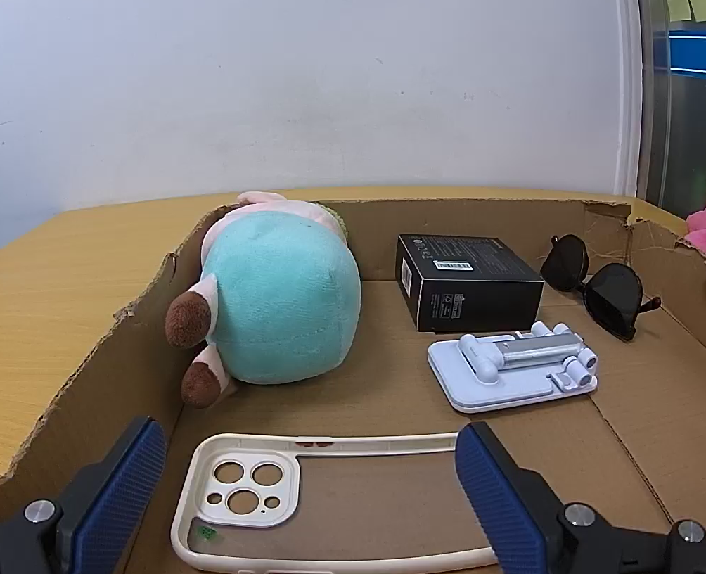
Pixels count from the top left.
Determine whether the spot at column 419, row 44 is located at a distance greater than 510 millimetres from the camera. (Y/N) Y
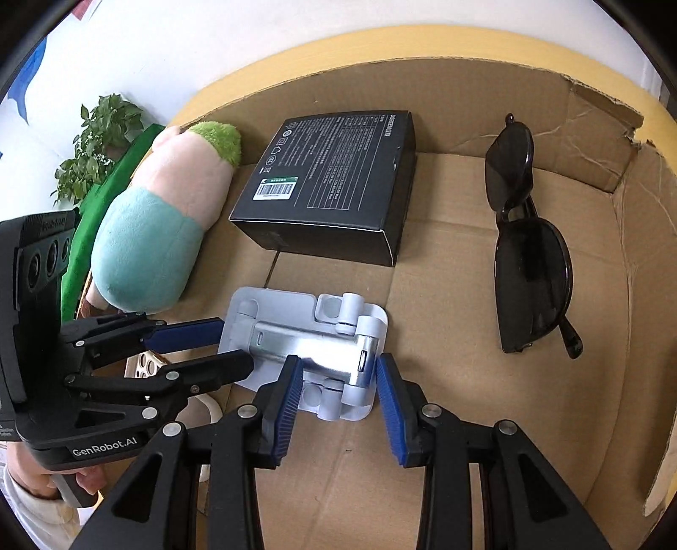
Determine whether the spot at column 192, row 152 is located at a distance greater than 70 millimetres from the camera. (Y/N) Y
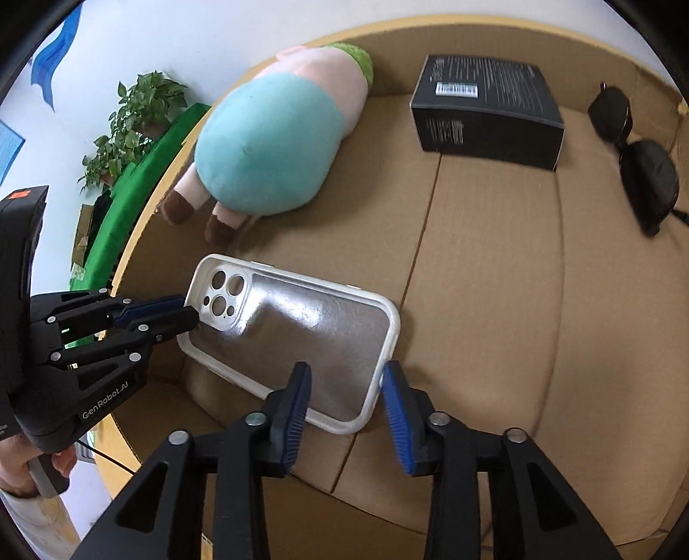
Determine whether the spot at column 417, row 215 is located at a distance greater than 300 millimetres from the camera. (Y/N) N
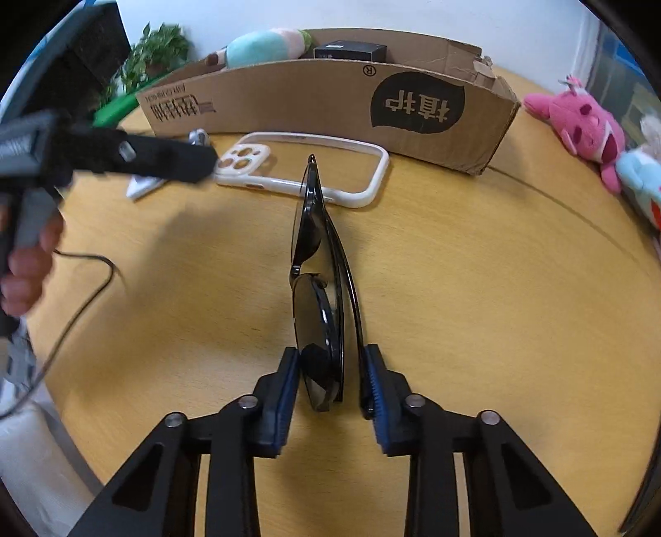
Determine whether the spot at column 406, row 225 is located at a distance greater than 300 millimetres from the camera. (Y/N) N
